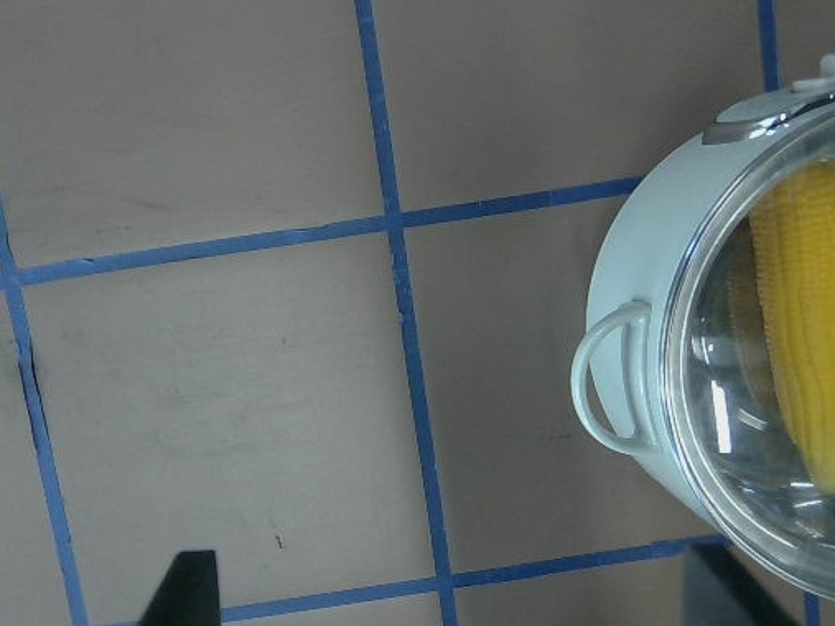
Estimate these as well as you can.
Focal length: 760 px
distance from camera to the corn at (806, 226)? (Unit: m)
about 0.379 m
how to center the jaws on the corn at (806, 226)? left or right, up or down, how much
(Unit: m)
right 0.197 m and up 0.066 m
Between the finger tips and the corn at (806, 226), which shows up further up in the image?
the corn at (806, 226)
